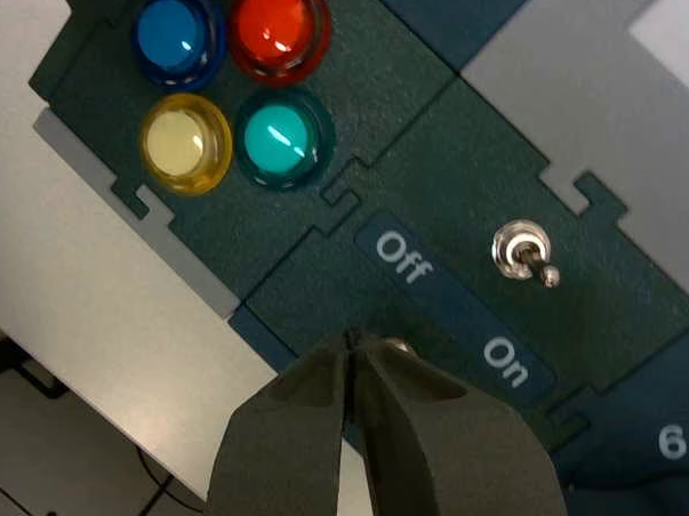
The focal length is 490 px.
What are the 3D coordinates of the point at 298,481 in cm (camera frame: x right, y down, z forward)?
(-0.7, 3.2, 7.0)

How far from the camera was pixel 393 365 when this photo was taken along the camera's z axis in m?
0.106

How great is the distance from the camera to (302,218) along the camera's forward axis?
243mm

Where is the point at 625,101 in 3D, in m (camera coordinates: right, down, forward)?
(0.119, -0.067, 0.211)

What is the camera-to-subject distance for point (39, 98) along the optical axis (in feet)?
0.849

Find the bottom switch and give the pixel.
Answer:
[395, 346]

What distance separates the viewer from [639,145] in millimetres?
213

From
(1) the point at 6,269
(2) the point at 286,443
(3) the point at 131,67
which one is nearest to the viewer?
(2) the point at 286,443

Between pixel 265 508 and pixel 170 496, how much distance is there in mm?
514

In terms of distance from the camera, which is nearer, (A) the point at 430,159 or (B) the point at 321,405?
(B) the point at 321,405

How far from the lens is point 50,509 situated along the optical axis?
1.366ft

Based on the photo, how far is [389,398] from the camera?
0.094 meters

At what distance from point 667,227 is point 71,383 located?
329 mm

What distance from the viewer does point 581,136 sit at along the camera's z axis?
0.707 ft

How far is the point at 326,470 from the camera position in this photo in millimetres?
70

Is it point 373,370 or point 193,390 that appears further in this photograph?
point 193,390

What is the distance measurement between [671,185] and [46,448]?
1.784 ft

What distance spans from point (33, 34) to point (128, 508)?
1.404ft
